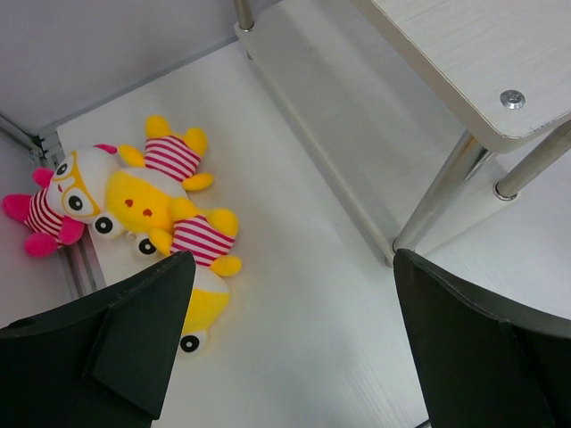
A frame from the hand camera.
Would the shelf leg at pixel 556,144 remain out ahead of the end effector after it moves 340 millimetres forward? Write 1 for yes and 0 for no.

0

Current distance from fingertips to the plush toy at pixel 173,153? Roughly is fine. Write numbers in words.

four hundred twenty-nine millimetres

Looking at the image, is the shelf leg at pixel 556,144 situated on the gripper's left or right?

right

